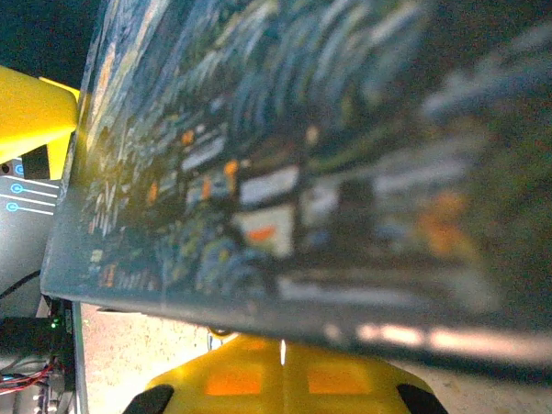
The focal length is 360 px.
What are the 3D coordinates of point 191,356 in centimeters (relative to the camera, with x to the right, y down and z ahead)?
(-4.4, 7.7, 18.4)

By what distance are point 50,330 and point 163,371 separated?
0.983ft

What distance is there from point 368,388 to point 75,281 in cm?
7.5

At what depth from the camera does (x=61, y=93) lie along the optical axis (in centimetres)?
13.0

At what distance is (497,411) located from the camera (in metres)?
0.074

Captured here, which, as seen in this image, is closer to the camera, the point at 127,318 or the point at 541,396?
the point at 541,396

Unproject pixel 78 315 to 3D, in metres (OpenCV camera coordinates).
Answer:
(-0.234, 0.129, 0.423)

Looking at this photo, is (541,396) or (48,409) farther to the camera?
(48,409)

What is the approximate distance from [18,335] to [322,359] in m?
0.461

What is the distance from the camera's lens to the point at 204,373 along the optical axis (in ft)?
0.224

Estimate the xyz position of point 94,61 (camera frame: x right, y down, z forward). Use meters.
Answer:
(-0.068, -0.054, 0.134)

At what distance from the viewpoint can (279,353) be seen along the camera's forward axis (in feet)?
0.244

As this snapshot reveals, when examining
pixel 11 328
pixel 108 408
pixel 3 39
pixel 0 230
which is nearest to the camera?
pixel 108 408

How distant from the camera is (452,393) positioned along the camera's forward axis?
0.268ft

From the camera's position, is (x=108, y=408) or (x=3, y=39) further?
(x=3, y=39)

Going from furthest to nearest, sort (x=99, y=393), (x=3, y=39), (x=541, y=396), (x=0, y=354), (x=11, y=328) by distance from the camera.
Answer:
(x=3, y=39) → (x=11, y=328) → (x=0, y=354) → (x=99, y=393) → (x=541, y=396)

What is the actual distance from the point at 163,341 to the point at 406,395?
0.186 metres

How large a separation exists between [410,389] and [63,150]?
0.679 feet

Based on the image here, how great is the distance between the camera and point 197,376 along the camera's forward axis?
0.219 feet

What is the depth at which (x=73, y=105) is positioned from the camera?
0.438ft

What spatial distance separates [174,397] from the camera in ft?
0.198

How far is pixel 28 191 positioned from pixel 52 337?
0.347 metres

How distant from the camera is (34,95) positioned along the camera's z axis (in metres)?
0.124
